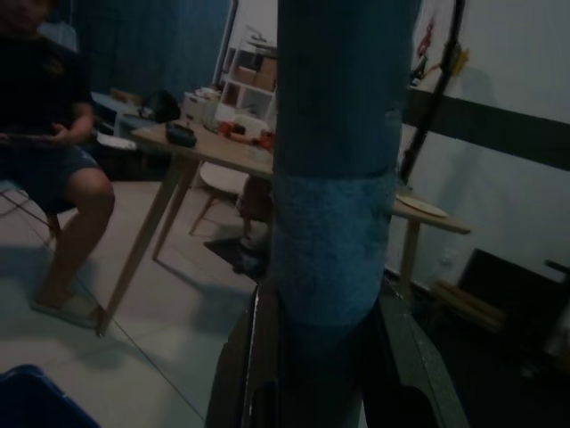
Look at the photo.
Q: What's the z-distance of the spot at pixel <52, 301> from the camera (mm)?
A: 1156 millimetres
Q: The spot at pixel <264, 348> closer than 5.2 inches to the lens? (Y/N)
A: Y
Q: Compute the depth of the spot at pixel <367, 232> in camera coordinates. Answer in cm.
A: 7.2 centimetres
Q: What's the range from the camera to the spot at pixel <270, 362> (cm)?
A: 6.8 centimetres
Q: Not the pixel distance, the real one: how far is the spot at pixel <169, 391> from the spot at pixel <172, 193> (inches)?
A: 23.0 inches
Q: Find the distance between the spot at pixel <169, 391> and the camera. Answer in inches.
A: 40.8 inches
